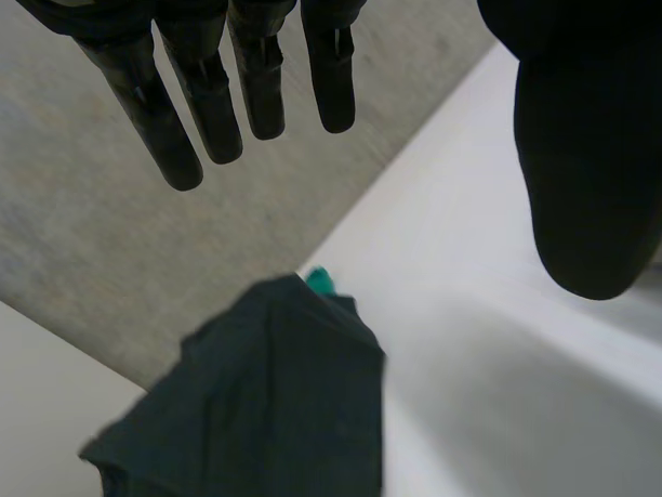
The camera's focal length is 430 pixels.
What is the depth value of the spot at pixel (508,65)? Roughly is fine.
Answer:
Approximately 62 centimetres.
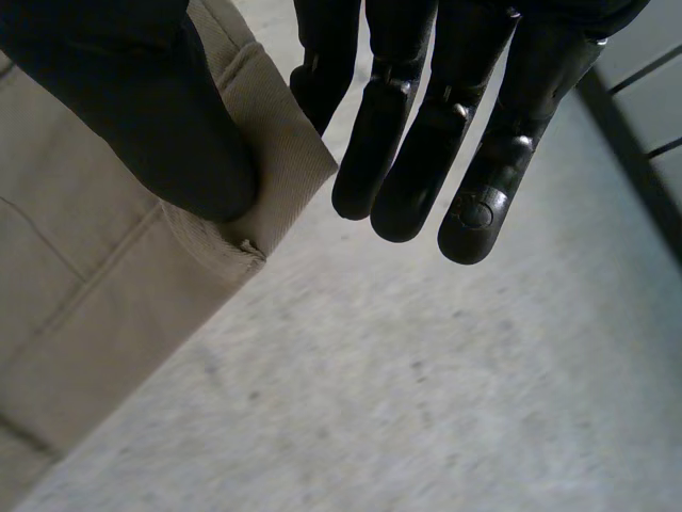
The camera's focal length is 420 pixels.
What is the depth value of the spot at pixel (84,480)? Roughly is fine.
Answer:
Approximately 43 centimetres.
